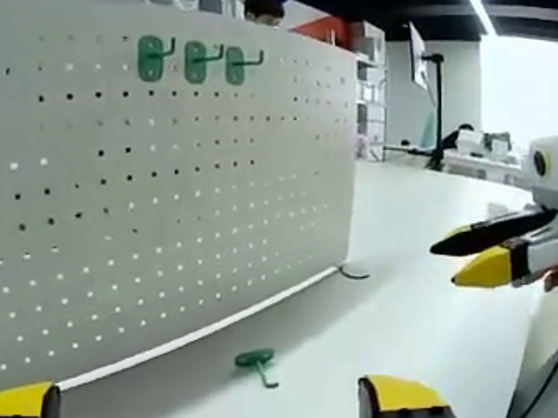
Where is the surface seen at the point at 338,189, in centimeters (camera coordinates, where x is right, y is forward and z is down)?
(9.8, 56.7, -3.2)

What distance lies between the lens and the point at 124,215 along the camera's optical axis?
0.985 ft

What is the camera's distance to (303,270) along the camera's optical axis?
0.54 m

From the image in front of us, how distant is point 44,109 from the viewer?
8.88 inches

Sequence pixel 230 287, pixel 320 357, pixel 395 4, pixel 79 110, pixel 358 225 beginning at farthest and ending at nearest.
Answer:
pixel 395 4
pixel 358 225
pixel 230 287
pixel 320 357
pixel 79 110

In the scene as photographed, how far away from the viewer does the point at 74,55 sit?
0.23 meters

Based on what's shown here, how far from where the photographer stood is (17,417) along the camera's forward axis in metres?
0.06

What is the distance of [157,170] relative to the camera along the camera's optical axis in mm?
317

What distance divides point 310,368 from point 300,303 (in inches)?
5.61

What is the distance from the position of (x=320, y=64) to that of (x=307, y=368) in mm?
396

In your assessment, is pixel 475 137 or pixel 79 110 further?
pixel 475 137

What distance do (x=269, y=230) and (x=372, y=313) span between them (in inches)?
7.56

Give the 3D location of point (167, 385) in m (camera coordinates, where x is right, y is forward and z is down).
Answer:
(-0.107, 0.314, 0.181)

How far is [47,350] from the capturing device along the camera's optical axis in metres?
0.26

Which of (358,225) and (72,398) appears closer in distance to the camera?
(72,398)

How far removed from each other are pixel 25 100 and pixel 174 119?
0.14 meters

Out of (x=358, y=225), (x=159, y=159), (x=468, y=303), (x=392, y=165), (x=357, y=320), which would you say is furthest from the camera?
(x=392, y=165)

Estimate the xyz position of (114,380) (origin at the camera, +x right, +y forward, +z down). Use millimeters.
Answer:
(-165, 307, 181)

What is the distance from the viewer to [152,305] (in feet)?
1.12

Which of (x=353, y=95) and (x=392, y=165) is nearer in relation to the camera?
(x=353, y=95)

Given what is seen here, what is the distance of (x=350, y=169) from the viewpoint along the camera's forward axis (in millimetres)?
585

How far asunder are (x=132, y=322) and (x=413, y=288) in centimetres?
44.3

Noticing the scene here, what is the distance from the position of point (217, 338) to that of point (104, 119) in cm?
28.2
